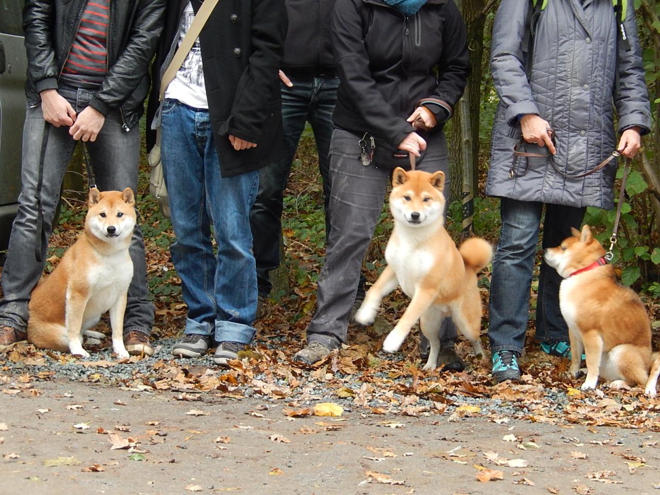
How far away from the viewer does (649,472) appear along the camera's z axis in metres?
6.93

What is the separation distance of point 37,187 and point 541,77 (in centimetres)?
311

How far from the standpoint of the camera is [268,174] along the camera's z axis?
11711 mm

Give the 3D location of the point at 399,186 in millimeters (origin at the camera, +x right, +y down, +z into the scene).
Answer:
(390, -340, 9281)

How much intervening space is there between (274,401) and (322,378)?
815 mm

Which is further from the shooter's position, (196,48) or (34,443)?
(196,48)

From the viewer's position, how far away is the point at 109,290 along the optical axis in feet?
33.6

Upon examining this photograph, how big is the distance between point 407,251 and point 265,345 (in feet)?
6.44

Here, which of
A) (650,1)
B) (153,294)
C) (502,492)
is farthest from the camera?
(153,294)

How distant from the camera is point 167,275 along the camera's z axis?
15617 mm

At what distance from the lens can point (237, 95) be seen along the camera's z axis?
9.44m

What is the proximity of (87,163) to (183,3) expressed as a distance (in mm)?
1281

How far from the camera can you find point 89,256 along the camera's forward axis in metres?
10.1

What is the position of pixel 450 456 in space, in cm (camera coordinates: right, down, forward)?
(52, 90, 710)

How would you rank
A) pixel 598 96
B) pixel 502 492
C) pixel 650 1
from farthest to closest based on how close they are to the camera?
pixel 650 1, pixel 598 96, pixel 502 492

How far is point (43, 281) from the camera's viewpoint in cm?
1048

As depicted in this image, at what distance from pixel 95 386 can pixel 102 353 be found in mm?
1551

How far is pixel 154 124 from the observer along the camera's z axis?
10.1 m

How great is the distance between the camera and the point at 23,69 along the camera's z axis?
11328 mm

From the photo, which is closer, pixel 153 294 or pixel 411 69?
pixel 411 69

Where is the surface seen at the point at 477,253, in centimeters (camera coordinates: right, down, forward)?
(90, 4, 1009)

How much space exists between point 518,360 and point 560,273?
914 millimetres

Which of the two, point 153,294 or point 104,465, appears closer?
point 104,465
